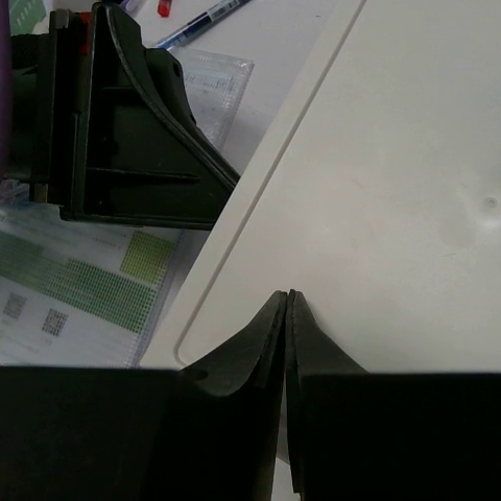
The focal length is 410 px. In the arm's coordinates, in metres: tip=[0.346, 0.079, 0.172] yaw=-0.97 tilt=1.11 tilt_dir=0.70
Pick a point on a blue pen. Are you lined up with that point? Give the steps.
Blue pen: at (183, 33)
Spot straight below the gripper: (287, 301)
Error right in the picture ≈ -0.135 m
Error up in the picture ≈ 0.257 m
Picture right, in the arm's axes = (cos(yaw), sin(yaw)) = (cos(-0.97), sin(-0.97)) = (0.565, -0.825)
Picture up, in the arm's axes = (-sin(yaw), cos(yaw)) = (0.825, 0.565)
Move = error right × picture right + error up × picture up = -0.135 × (0.565, -0.825) + 0.257 × (0.825, 0.565) = (0.136, 0.257) m
Goal = tip + move = (0.346, 0.079) + (0.136, 0.257) = (0.482, 0.336) m
Length of the move = √(0.136² + 0.257²) = 0.291 m
Lined up (within 0.02 m)? 0.291 ≥ 0.02, so no
